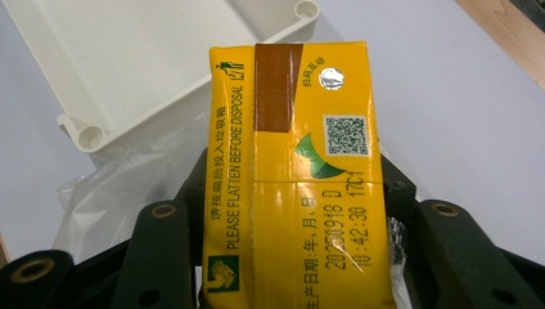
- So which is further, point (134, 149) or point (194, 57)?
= point (194, 57)
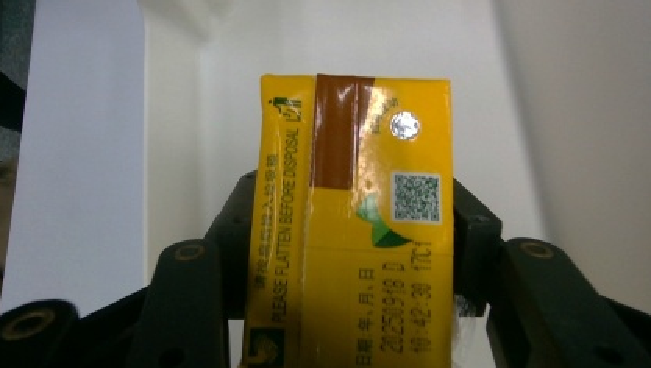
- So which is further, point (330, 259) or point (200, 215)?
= point (200, 215)
